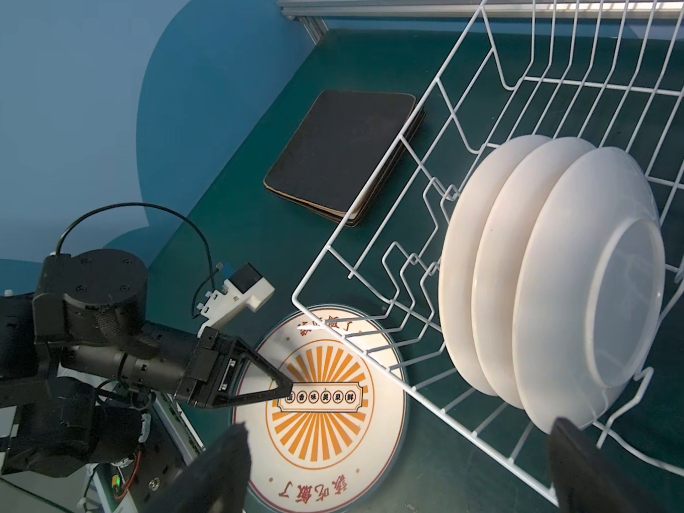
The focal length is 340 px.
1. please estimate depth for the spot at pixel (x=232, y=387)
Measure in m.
0.374 m.
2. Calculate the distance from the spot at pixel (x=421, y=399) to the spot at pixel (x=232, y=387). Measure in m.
0.215 m.
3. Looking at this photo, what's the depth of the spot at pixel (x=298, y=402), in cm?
43.0 cm.
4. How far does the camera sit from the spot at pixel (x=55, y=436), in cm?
40.9 cm.
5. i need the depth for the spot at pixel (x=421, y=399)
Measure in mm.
244 mm.
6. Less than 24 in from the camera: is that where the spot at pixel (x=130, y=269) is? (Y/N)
Y.
